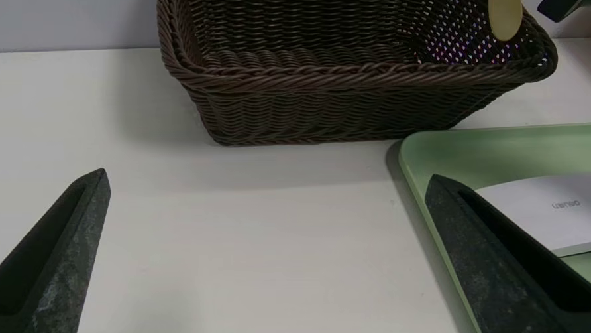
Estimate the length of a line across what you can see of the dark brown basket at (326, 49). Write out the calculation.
Physical size ≈ 29.0 cm
Edge pixels: (161, 51), (555, 51)
Apparent size = 555 - 161 = 394 px
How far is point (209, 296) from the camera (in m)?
0.292
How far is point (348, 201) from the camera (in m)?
0.347
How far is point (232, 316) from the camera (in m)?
0.283
